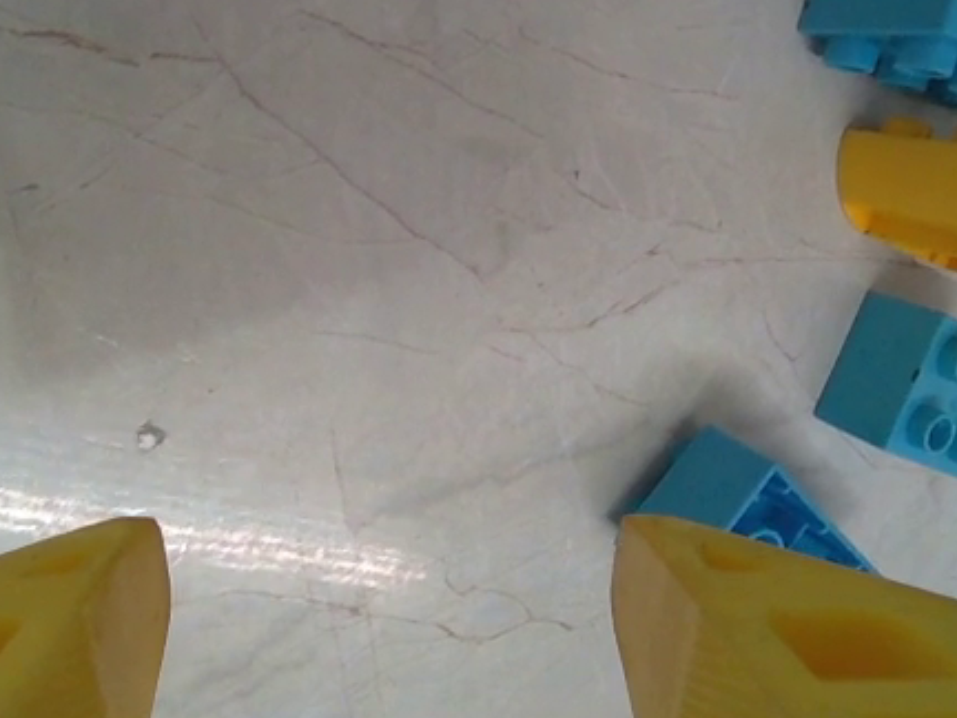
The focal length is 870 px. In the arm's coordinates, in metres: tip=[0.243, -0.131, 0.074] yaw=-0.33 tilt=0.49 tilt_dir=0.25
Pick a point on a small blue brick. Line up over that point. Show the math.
Small blue brick: pixel (918, 386)
Spot straight below the gripper: (243, 388)
Gap right in the picture ≈ 0.137 m
Gap up in the picture ≈ -0.014 m
Picture right, in the arm's axes = (cos(yaw), sin(yaw)) = (cos(-0.33), sin(-0.33)) = (0.946, -0.324)
Picture up, in the arm's axes = (-sin(yaw), cos(yaw)) = (0.324, 0.946)
Move = gap right · picture right + gap up · picture up = 0.137 · (0.946, -0.324) + (-0.014) · (0.324, 0.946) = (0.125, -0.058) m
New position = tip + move = (0.243, -0.131) + (0.125, -0.058) = (0.368, -0.189) m
Length of the move = √(0.125² + (-0.058)²) = 0.138 m
Lined up before moving (within 0.02 m)? 0.138 ≥ 0.02, so no
